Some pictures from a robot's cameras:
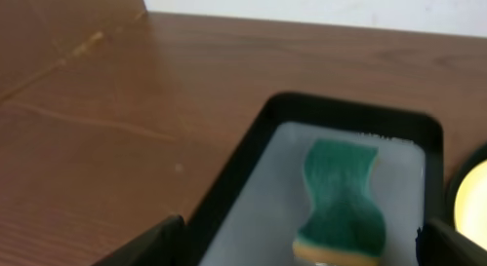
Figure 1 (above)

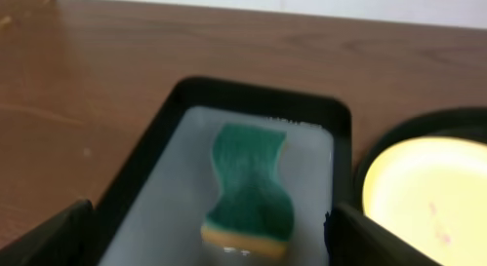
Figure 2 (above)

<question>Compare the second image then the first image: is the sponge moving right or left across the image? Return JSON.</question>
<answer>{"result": "right"}</answer>
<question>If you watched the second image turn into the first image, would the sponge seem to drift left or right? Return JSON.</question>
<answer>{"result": "right"}</answer>
